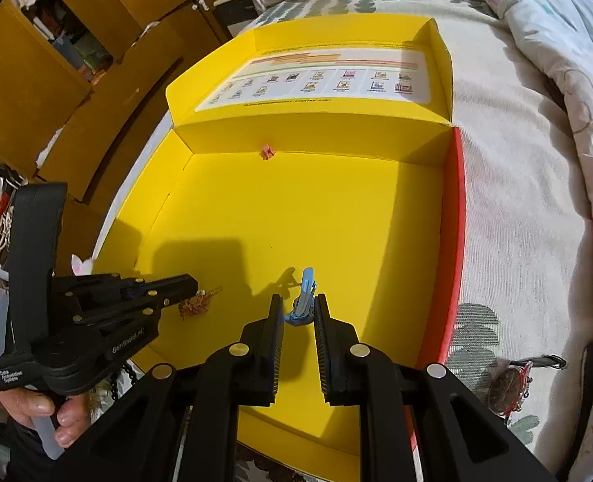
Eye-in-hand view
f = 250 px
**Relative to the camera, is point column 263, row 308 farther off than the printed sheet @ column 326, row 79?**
no

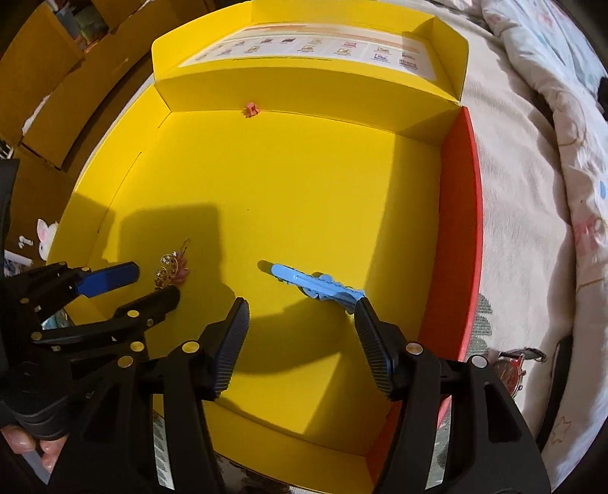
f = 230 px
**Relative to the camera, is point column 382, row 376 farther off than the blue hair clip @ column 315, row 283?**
no

